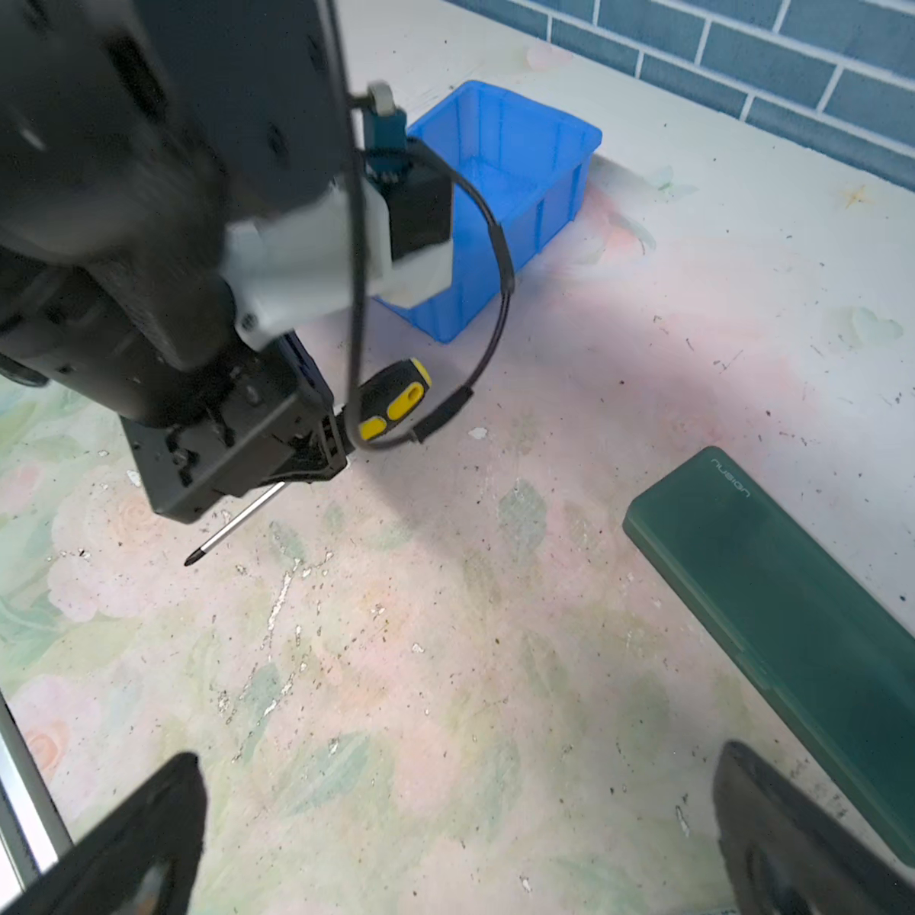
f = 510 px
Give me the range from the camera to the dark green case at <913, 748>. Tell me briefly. About 23.4 centimeters from the camera.
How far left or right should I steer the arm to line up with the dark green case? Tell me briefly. From here, 21.1 centimeters right.
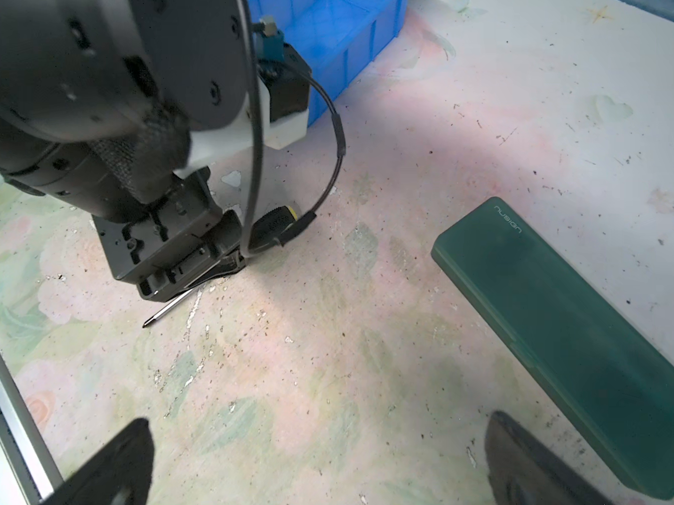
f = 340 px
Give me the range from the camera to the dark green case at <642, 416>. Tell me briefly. About 21.6 centimeters from the camera.
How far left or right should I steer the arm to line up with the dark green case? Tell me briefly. From here, 21.2 centimeters right.
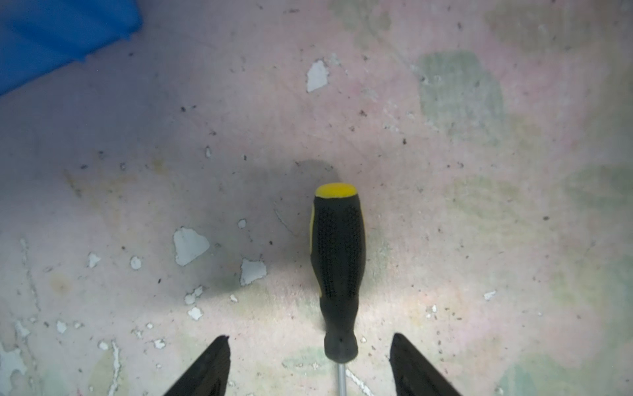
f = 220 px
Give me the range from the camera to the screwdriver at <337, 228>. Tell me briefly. About 9.2 centimeters from the camera.
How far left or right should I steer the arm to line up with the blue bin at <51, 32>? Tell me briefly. From here, 8.7 centimeters left.
